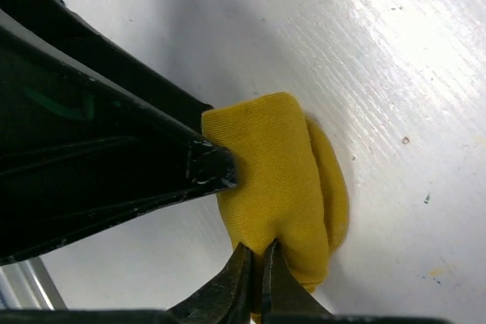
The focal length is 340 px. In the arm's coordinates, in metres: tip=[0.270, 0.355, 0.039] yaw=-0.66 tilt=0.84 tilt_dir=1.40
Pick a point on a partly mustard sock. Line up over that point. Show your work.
Partly mustard sock: pixel (288, 199)
Where the gripper would land: (289, 236)
Gap right in the image: about 0.017 m
Gap up in the image: about 0.023 m
Image right, in the arm's axes = (cos(yaw), sin(yaw)) = (cos(-0.66), sin(-0.66)) = (0.790, -0.613)
Image up, in the arm's axes = (-sin(yaw), cos(yaw)) = (0.613, 0.790)
Move = gap right * image right + gap up * image up = 0.017 * (0.790, -0.613) + 0.023 * (0.613, 0.790) = (0.028, 0.008) m
New position = tip + move = (0.270, 0.355) + (0.028, 0.008) = (0.298, 0.363) m
Length of the move = sqrt(0.028^2 + 0.008^2) = 0.029 m
Lined up before moving (within 0.02 m)? 0.029 >= 0.02, so no
